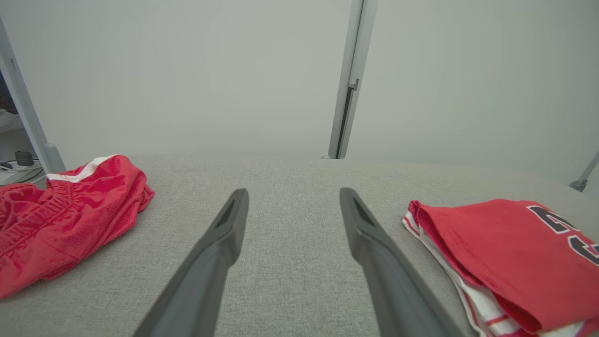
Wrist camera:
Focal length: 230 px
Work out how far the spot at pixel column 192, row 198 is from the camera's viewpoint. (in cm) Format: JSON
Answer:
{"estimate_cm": 31.7}
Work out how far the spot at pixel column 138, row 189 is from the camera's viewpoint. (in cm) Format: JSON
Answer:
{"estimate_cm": 27.9}
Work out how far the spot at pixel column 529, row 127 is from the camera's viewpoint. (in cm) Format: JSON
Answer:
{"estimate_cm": 79.9}
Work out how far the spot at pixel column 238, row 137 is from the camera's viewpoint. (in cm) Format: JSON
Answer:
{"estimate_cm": 77.8}
